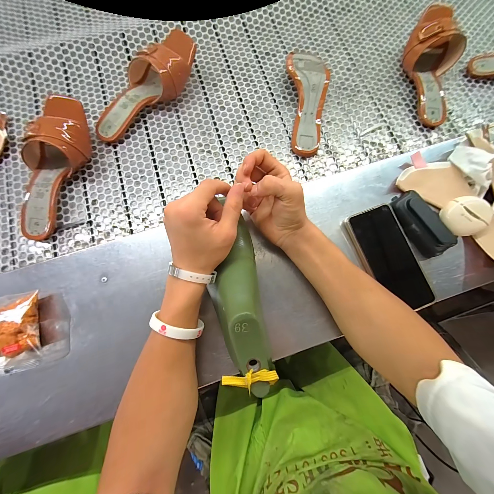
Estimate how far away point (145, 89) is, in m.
0.343
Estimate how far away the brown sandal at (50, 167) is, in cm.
35.1
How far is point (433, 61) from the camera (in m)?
0.368
